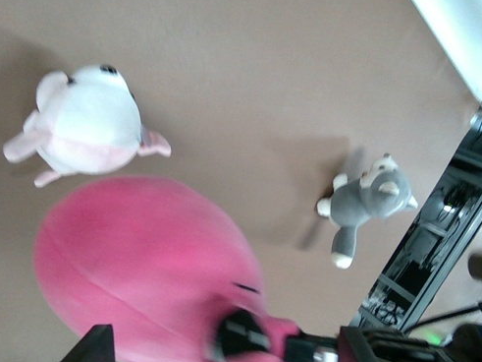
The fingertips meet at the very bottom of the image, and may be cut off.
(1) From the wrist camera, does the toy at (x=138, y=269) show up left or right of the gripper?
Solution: left
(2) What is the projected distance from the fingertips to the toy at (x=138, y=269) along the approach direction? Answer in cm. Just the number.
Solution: 11.7
